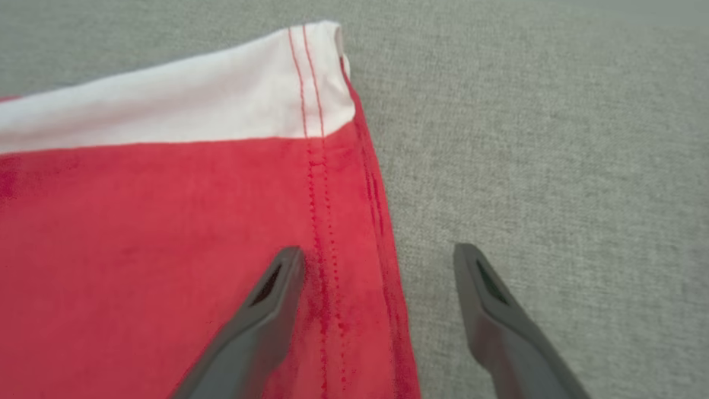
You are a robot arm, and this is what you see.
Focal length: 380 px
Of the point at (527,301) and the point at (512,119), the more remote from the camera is the point at (512,119).
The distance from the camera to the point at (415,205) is 121 millimetres.
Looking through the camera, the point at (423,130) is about 136 millimetres away.
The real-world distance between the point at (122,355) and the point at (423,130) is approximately 115 millimetres.
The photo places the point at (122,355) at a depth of 96 millimetres.
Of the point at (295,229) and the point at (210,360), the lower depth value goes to the point at (210,360).
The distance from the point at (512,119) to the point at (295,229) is 89 millimetres.
